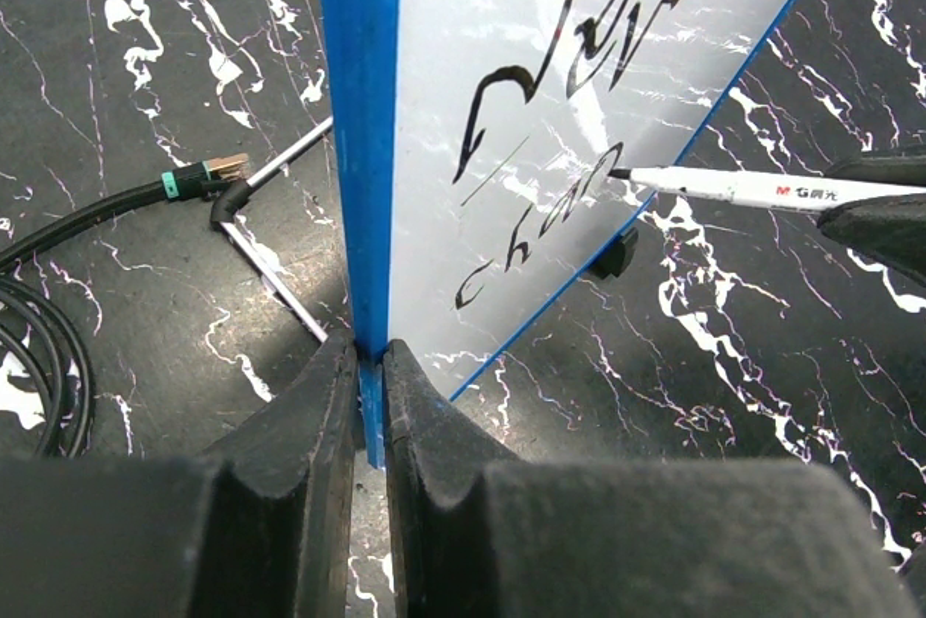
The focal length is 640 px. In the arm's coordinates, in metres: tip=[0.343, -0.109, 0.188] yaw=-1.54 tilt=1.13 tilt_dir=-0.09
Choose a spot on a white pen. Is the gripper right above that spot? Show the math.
White pen: at (768, 191)
Going straight down, the gripper lands at: (367, 346)
Error right in the image ≈ 0.115 m
Error up in the image ≈ 0.046 m
Image right, in the arm's axes = (cos(yaw), sin(yaw)) = (cos(-1.54), sin(-1.54)) = (0.031, -1.000)
Image up, in the arm's axes = (-sin(yaw), cos(yaw)) = (1.000, 0.031)
Move = error right · image right + error up · image up = 0.115 · (0.031, -1.000) + 0.046 · (1.000, 0.031) = (0.050, -0.114) m
New position = tip + move = (0.343, -0.109) + (0.050, -0.114) = (0.393, -0.223) m
Length of the move = √(0.050² + (-0.114)²) = 0.124 m
Lined up (within 0.02 m)? 0.124 ≥ 0.02, so no
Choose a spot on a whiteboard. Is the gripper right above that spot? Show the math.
Whiteboard: at (586, 19)
Going straight down, the gripper lands at: (367, 346)
Error right in the image ≈ 0.017 m
Error up in the image ≈ 0.041 m
Image right, in the arm's axes = (cos(yaw), sin(yaw)) = (cos(-1.54), sin(-1.54)) = (0.031, -1.000)
Image up, in the arm's axes = (-sin(yaw), cos(yaw)) = (1.000, 0.031)
Move = error right · image right + error up · image up = 0.017 · (0.031, -1.000) + 0.041 · (1.000, 0.031) = (0.042, -0.016) m
New position = tip + move = (0.343, -0.109) + (0.042, -0.016) = (0.385, -0.125) m
Length of the move = √(0.042² + (-0.016)²) = 0.045 m
Lined up (within 0.02 m)? 0.045 ≥ 0.02, so no
